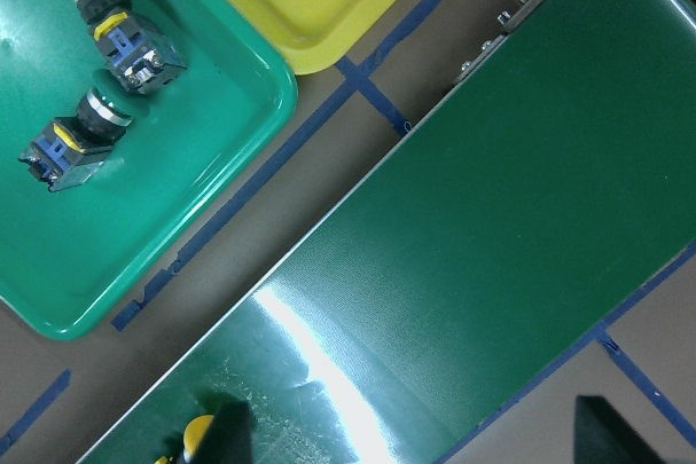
Sideways distance, fingertips to the teal-green tray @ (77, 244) (millimetres)? -> 217 mm left
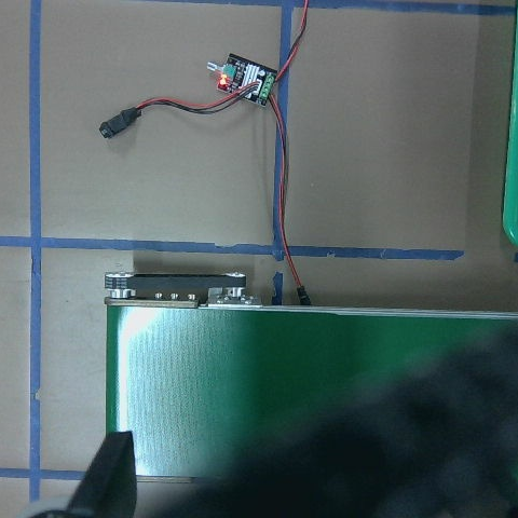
Sideways distance, fingertips to the circuit board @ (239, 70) (millimetres)? -> 20 mm left
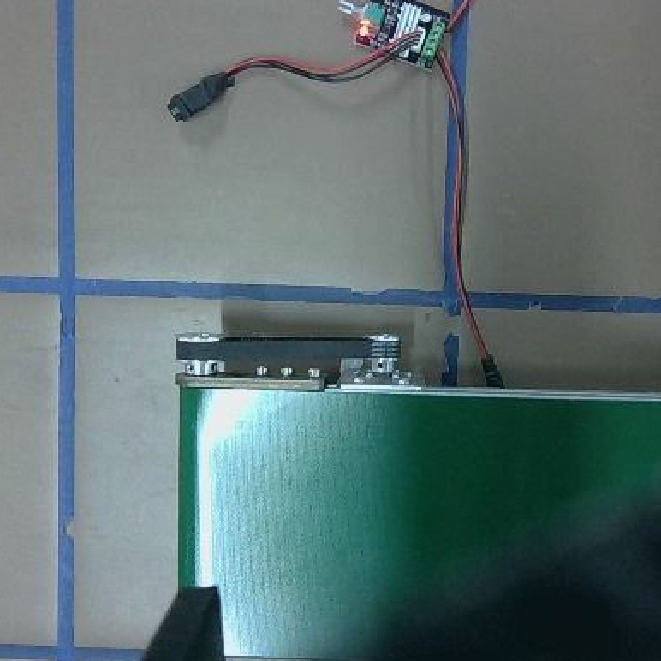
Sideways distance, fingertips to the circuit board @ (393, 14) (millimetres)? -> 16 mm left
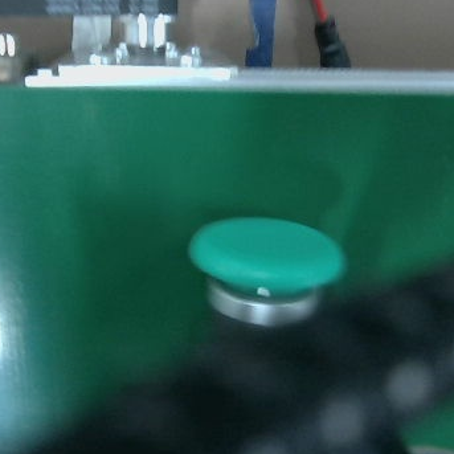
Sideways distance, fingertips to the green button (millimetres)? -> 10 mm right
